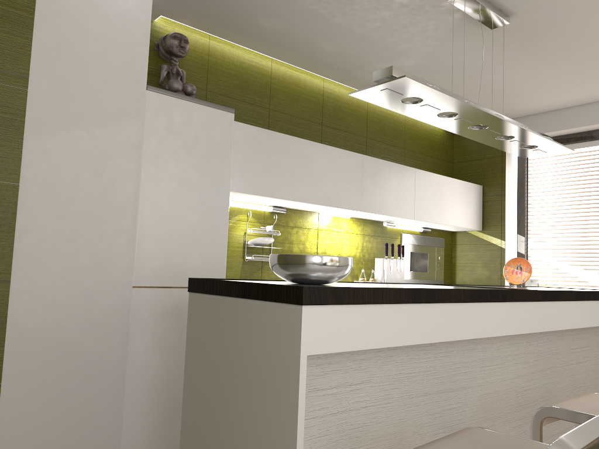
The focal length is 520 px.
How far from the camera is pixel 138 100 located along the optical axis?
2.59 m

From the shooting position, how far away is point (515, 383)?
2.67 metres

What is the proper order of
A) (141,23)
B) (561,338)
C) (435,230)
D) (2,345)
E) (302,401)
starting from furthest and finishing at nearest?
(435,230)
(561,338)
(141,23)
(2,345)
(302,401)

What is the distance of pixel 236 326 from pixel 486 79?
10.1 feet

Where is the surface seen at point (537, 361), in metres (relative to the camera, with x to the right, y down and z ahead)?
(1.30, 0.75, 2.84)

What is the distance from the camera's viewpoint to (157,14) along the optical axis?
3.10 m

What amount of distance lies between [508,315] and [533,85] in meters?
2.43

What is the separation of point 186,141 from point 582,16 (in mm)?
2314

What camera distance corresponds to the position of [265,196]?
326 cm

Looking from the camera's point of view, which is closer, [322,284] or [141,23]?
[322,284]

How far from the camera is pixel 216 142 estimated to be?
2.89 m

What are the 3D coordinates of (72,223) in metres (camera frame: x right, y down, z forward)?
(-1.04, -0.01, 2.36)

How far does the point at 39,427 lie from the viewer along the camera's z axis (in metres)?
2.24

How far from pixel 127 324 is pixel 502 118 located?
213 cm

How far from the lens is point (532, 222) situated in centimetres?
480

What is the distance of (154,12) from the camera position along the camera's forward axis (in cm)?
308

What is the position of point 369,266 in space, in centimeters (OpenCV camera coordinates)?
(59, 36, 438)

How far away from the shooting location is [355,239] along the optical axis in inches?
168

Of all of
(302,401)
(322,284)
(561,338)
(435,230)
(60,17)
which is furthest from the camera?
(435,230)

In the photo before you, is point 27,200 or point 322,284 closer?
point 322,284

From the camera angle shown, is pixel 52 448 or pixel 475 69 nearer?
pixel 52 448

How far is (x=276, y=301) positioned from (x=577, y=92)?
142 inches

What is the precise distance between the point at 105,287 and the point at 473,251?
144 inches
